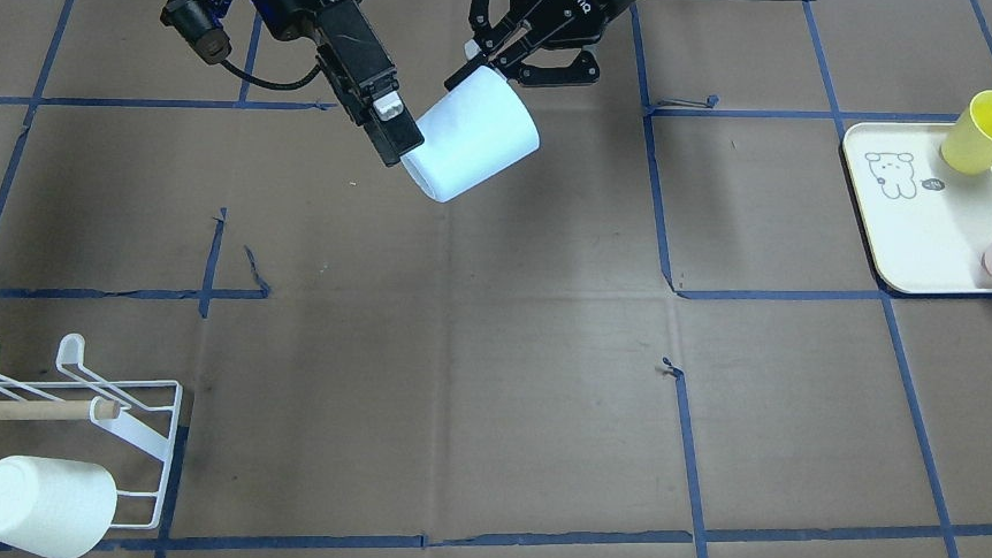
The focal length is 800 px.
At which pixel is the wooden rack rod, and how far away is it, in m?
(91, 407), 0.608 m
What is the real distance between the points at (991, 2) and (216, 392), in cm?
109.5
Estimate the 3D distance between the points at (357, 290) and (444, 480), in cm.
21.7
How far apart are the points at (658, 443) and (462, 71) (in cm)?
43.7
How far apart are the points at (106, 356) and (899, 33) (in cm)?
102.5
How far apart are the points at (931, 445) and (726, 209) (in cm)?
31.1
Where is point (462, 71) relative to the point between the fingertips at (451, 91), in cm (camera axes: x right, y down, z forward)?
0.8, -1.3, -1.1
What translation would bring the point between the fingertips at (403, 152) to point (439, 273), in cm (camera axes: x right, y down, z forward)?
0.0, 12.2, 29.0
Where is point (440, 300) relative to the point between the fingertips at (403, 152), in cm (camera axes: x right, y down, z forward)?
0.2, 15.0, 27.7
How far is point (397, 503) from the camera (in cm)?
74.7
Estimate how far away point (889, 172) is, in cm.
94.9
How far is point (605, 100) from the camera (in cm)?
99.0
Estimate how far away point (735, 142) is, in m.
0.972
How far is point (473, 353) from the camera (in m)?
0.824
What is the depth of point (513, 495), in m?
0.760
